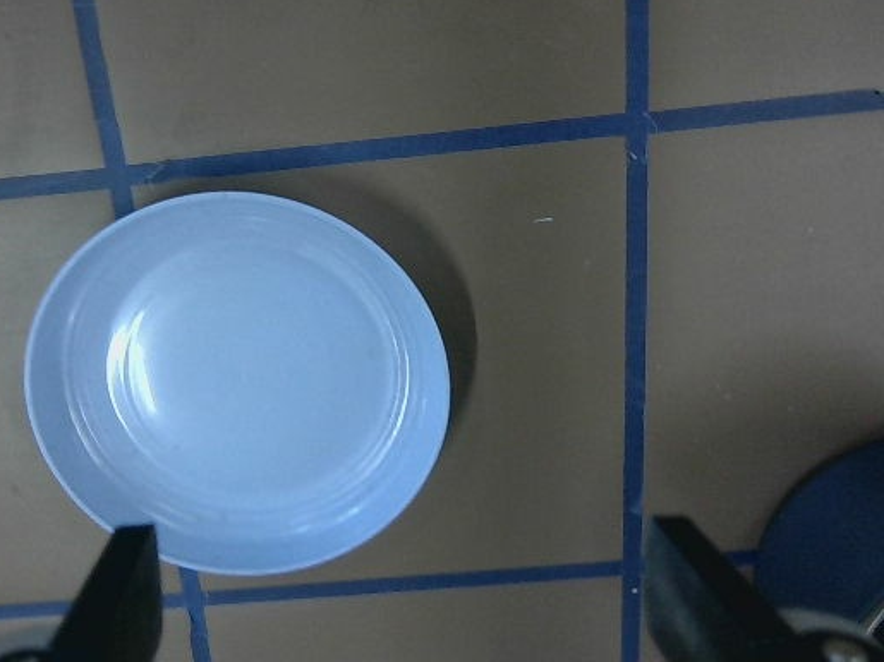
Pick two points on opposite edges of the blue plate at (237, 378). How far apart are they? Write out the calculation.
True size ≈ 19.9 cm
Edge pixels: (54, 282), (422, 481)
Size in the image = √((422 - 54)² + (481 - 282)²) = 418 px
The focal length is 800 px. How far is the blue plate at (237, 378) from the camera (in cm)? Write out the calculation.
Depth = focal length · true size / size in the image = 800 · 19.9 / 418 = 38.1 cm
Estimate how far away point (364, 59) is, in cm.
35.4
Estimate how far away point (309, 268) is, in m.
0.379
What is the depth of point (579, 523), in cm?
41.9
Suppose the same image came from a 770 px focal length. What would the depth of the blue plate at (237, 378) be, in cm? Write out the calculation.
Depth = focal length · true size / size in the image = 770 · 19.9 / 418 = 36.7 cm
